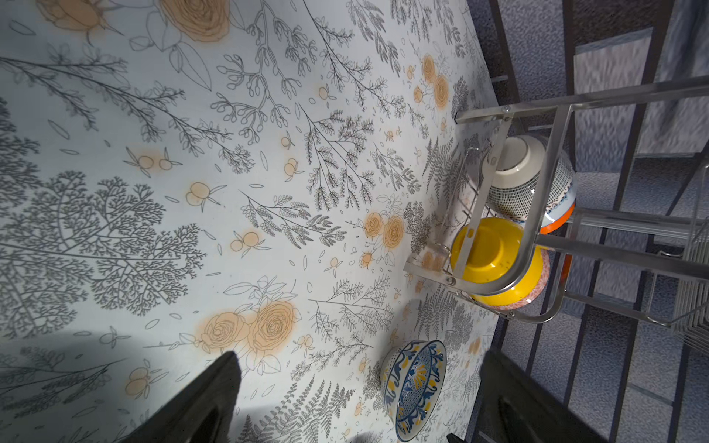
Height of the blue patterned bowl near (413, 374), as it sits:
5.2 cm
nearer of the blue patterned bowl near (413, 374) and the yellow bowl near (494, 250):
the yellow bowl
